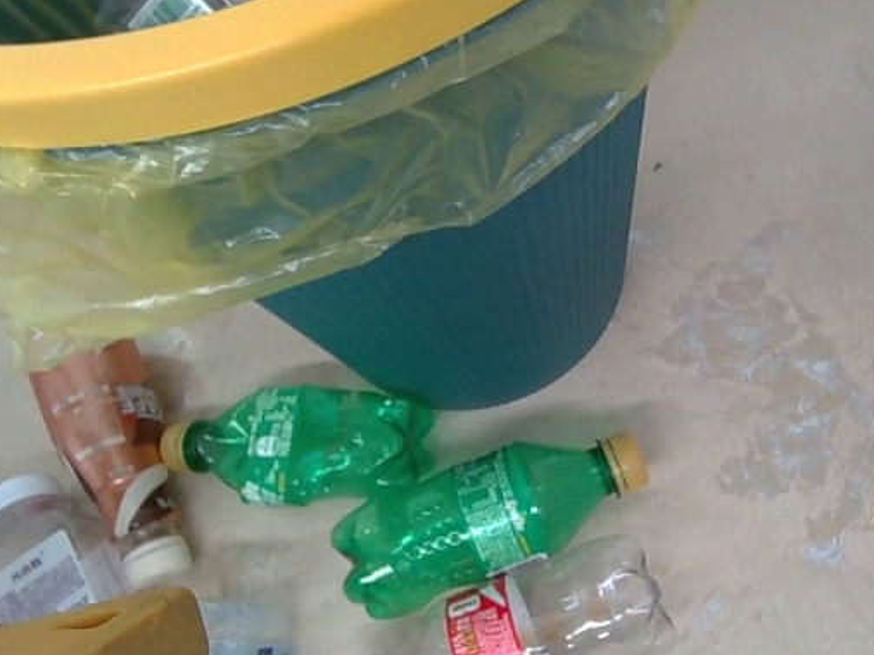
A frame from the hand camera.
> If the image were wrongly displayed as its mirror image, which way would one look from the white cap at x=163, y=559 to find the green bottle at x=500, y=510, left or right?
Left
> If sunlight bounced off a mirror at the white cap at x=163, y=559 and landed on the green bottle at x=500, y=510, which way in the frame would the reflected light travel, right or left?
Right
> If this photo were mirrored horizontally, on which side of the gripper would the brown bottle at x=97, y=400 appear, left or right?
Right
